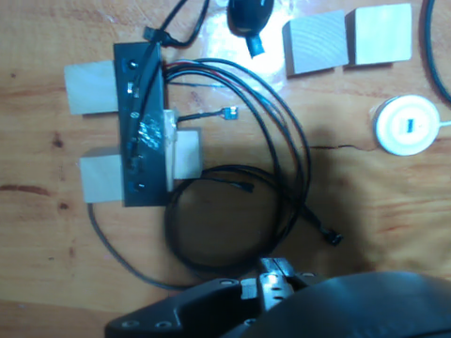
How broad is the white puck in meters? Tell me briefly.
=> Roughly 0.061 m.
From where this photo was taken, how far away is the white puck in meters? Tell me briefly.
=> 0.424 m or so.
